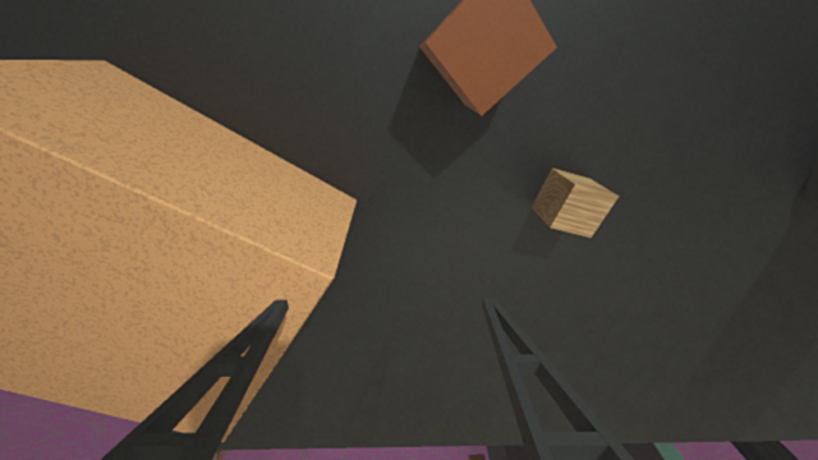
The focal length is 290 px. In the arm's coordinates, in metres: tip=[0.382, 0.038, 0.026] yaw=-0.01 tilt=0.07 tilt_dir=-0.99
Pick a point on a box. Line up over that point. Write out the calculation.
Box: pixel (143, 240)
Where the gripper would land: (390, 201)
Error right in the picture ≈ -0.085 m
Error up in the picture ≈ 0.023 m (measured in the arm's xy plane; from this camera angle, the point appears below the landing spot)
Picture right, in the arm's axes = (cos(yaw), sin(yaw)) = (cos(-0.01), sin(-0.01)) = (1.000, -0.010)
Picture up, in the arm's axes = (-sin(yaw), cos(yaw)) = (0.010, 1.000)
Move = error right × picture right + error up × picture up = -0.085 × (1.000, -0.010) + 0.023 × (0.010, 1.000) = (-0.085, 0.024) m
New position = tip + move = (0.382, 0.038) + (-0.085, 0.024) = (0.297, 0.062) m
Distance to move = √((-0.085)² + 0.024²) = 0.088 m
Already lined up (within 0.02 m)? 0.088 ≥ 0.02, so no
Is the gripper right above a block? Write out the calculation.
Block: pixel (487, 49)
Where the gripper would land: (390, 201)
Error right in the picture ≈ 0.042 m
Error up in the picture ≈ 0.080 m
Picture right, in the arm's axes = (cos(yaw), sin(yaw)) = (cos(-0.01), sin(-0.01)) = (1.000, -0.010)
Picture up, in the arm's axes = (-sin(yaw), cos(yaw)) = (0.010, 1.000)
Move = error right × picture right + error up × picture up = 0.042 × (1.000, -0.010) + 0.080 × (0.010, 1.000) = (0.043, 0.080) m
New position = tip + move = (0.382, 0.038) + (0.043, 0.080) = (0.425, 0.118) m
Distance to move = √(0.043² + 0.080²) = 0.091 m
Lined up (within 0.02 m)? 0.091 ≥ 0.02, so no
